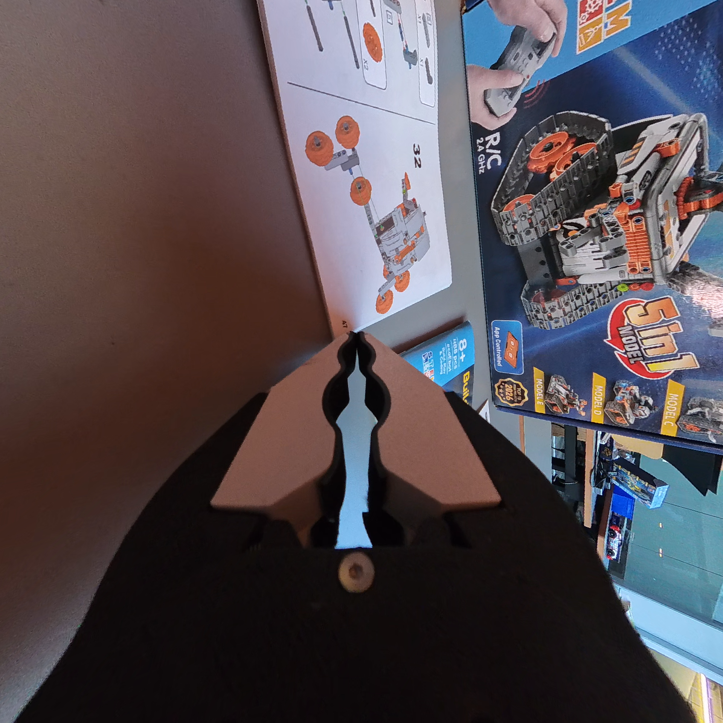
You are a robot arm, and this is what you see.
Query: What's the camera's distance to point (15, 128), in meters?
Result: Around 0.070 m.
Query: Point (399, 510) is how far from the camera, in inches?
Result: 2.8 in.
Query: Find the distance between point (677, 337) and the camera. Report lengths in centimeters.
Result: Depth: 20.1 cm.
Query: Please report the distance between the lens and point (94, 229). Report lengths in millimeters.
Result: It's about 81 mm away.
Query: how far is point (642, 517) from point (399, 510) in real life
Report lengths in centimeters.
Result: approx 588.4 cm
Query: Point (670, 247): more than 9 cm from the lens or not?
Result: Yes
